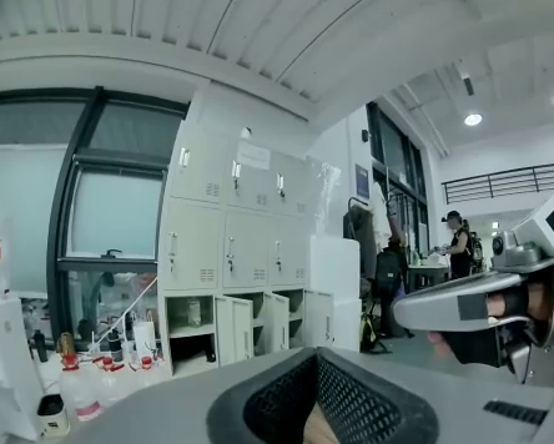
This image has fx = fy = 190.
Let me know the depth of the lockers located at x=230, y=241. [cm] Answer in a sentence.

From the lens, the lockers located at x=230, y=241 is about 105.9 cm away.

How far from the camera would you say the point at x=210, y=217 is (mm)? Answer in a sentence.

The distance from the camera to the point at x=210, y=217 is 1031 mm.

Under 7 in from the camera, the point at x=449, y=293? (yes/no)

Yes.

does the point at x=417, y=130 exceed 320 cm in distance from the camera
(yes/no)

Yes.

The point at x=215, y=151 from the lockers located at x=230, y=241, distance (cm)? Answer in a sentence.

The 3D distance between the point at x=215, y=151 and the lockers located at x=230, y=241 comes to 52.9 cm.

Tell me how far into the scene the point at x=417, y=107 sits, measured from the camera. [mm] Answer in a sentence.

Seen from the camera, the point at x=417, y=107 lies at a depth of 4056 mm.

